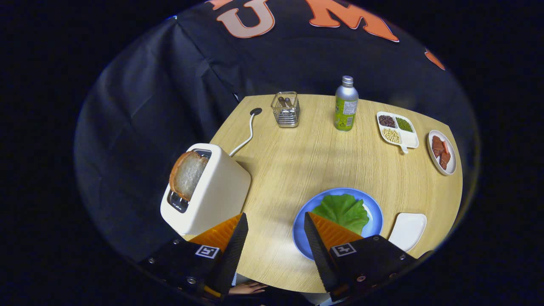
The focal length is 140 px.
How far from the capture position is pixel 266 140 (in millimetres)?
466

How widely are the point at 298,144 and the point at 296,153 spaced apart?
0.04 m

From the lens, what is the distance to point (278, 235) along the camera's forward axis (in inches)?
11.23

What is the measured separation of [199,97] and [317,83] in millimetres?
699

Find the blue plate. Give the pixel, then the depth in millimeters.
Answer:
(375, 212), 227 millimeters

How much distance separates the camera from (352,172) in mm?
325

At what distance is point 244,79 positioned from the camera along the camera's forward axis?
0.75 m

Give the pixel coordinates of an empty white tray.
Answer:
(407, 230)

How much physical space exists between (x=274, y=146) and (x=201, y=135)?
25.76 inches

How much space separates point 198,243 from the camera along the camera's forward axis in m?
0.07

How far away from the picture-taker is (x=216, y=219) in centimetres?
24.9

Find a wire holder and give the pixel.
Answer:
[286,109]

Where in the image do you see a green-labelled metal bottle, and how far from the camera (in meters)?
(346, 109), 0.317 meters

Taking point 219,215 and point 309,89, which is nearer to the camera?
point 219,215

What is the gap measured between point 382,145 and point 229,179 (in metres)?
0.44

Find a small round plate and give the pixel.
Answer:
[442, 152]

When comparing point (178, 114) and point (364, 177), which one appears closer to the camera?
point (364, 177)

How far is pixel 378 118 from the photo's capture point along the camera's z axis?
0.37m

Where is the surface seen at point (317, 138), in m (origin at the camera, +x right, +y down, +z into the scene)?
(0.130, -0.072, 0.417)

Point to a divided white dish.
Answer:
(398, 130)

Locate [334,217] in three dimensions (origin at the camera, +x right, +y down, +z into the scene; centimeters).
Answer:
(12.3, 14.1, 24.9)

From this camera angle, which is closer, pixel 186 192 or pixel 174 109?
pixel 186 192

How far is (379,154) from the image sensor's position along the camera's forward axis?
32.4 cm
